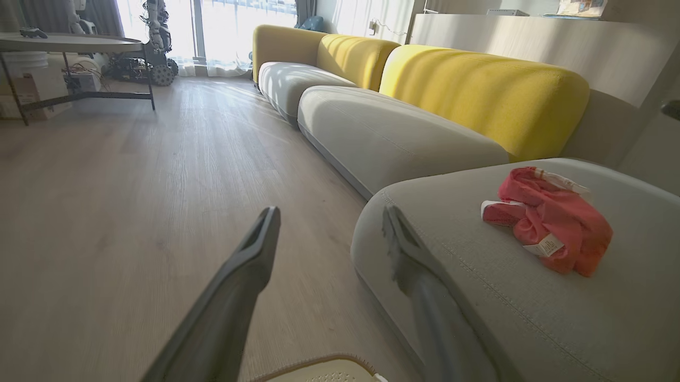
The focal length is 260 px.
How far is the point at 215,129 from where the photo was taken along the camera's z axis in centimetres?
170.5

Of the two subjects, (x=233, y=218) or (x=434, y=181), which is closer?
(x=434, y=181)

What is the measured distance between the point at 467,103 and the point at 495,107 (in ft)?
0.49

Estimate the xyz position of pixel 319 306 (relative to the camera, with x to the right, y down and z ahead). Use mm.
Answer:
(-51, 331, 690)

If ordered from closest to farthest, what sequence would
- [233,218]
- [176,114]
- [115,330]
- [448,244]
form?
[448,244]
[115,330]
[233,218]
[176,114]

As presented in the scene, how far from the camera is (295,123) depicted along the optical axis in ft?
6.04

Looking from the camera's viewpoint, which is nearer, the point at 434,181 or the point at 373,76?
the point at 434,181

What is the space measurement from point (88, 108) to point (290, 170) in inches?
63.76

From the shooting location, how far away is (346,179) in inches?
49.44

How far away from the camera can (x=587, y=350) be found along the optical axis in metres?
0.31

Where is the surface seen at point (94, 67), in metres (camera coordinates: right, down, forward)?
(-2.058, -0.985, 2.103)

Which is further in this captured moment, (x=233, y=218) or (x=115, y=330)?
(x=233, y=218)

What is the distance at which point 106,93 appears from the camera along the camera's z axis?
69.02 inches

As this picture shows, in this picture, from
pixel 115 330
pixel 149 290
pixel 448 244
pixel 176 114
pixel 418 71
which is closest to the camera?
pixel 448 244

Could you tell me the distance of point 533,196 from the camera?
1.408ft

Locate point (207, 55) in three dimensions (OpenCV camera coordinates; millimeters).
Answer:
(-1640, -1608, 3232)

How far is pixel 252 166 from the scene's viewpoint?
1.32 meters

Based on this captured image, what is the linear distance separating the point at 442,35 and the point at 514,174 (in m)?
1.65

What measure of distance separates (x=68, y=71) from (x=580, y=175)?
296.9 centimetres

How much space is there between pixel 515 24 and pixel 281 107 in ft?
4.93

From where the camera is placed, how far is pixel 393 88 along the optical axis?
1714mm

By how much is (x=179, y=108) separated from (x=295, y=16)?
2.32 meters

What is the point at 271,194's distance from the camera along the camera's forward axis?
43.90 inches
